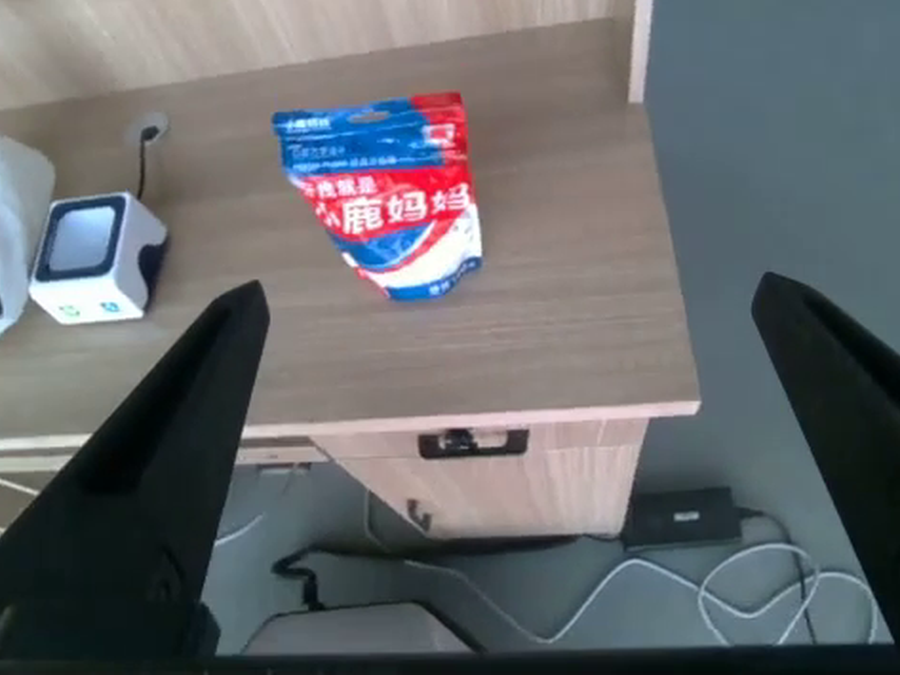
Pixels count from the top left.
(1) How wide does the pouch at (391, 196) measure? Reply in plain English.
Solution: Roughly 0.130 metres.
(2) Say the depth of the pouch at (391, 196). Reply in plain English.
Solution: 0.487 metres or so.
